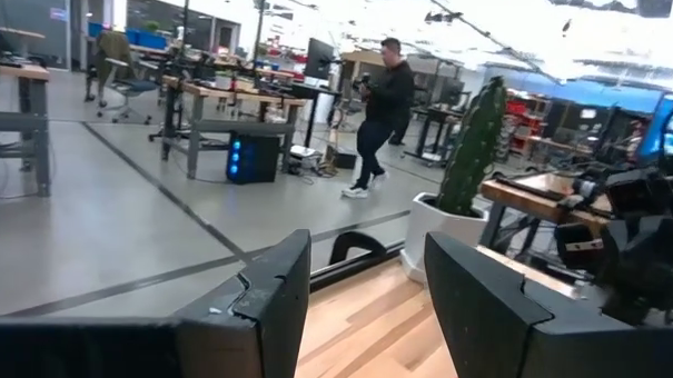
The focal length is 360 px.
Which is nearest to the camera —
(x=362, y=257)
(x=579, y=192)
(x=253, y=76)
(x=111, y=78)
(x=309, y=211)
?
(x=362, y=257)

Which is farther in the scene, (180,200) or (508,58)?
(508,58)

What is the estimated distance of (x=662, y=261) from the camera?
1.322 feet

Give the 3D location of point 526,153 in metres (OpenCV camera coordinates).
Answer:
(2.662, -0.490, 5.015)

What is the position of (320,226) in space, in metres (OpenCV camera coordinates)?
(-0.128, 0.306, 2.961)

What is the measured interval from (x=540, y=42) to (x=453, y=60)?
1134 mm

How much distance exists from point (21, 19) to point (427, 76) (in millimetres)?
5454

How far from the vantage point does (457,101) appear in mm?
5342

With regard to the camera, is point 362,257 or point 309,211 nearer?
point 362,257

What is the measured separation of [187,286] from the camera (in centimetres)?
185.4

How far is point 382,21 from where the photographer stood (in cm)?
530.4

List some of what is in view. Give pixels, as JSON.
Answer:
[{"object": "person", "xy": [382, 115]}]

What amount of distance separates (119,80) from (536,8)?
17.680 ft

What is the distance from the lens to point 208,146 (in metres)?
3.918

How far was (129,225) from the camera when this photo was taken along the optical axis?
2.329 meters

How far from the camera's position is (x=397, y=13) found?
5277mm

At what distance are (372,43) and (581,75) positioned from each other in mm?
2827

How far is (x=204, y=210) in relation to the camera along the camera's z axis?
9.097 ft
